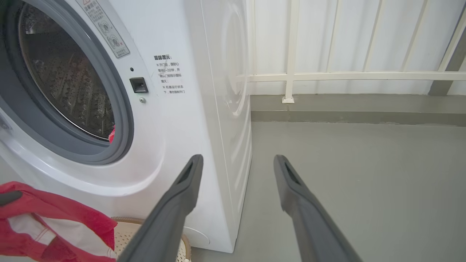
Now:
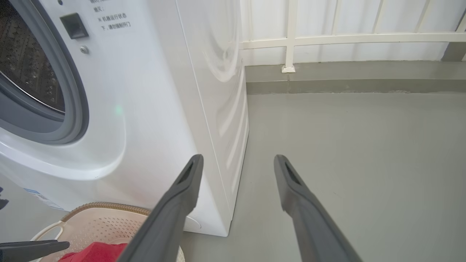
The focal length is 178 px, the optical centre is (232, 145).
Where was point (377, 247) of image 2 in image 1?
out of view
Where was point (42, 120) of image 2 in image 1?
[83, 144]
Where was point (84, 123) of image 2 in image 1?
[126, 148]
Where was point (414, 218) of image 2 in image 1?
[403, 240]
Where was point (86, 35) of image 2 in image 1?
[146, 91]
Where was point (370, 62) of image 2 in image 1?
[363, 95]
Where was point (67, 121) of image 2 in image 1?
[112, 146]
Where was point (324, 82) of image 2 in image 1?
[321, 113]
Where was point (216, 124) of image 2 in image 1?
[229, 153]
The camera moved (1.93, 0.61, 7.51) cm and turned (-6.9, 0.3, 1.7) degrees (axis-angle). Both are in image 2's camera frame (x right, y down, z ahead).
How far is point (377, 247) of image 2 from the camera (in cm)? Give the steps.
Same point in image 1: out of view, so can't triangulate
Depth ≈ 40.7 cm
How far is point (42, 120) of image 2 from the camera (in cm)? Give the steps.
Same point in image 1: (83, 144)
Lens distortion: too large to triangulate
Depth ≈ 34.5 cm
